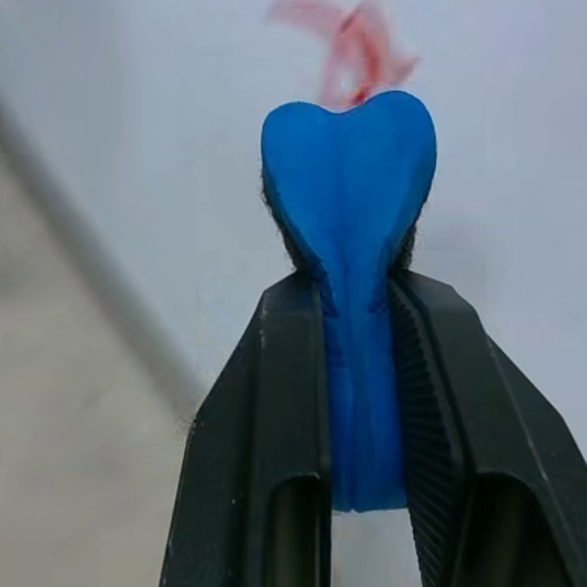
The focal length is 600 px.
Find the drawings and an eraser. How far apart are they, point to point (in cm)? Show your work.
Drawings: pixel (344, 38), depth ≈ 15.8 cm
Eraser: pixel (350, 210), depth ≈ 9.8 cm
Offset in the image plane ≈ 4.8 cm
Depth offset = 15.8 - 9.8 = 6.0 cm
Total distance = sqrt(offset in the image plane^2 + depth offset^2) = sqrt(4.8^2 + 6.0^2) = 7.7 cm
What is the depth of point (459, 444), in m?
0.063
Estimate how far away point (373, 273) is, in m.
0.090
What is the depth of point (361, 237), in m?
0.094
